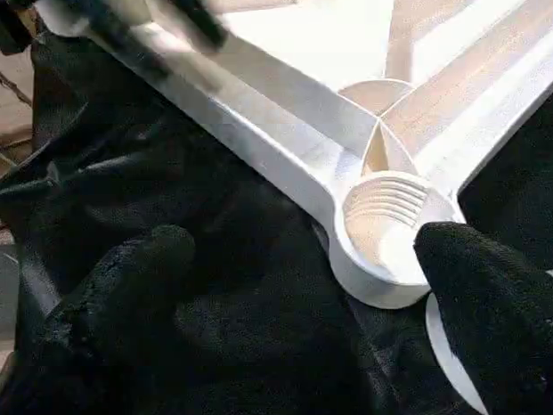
### Checking: how far is the surface at x=23, y=199 from my camera right now?
A. 0.072 meters B. 0.122 meters C. 0.208 meters
C

### How far from the camera would you say the surface at x=170, y=116 is?
A. 0.255 meters B. 0.178 meters C. 0.365 meters D. 0.522 meters
A

### Does the surface at x=528, y=340 fall at a range of less than 0.032 meters from the camera?
A. Yes B. No
B

### camera distance: the surface at x=548, y=261 less than the surface at x=524, y=290?
A. No B. Yes
A

### Is the separation between the surface at x=545, y=376 and the camera under 0.03 meters?
A. No B. Yes
A

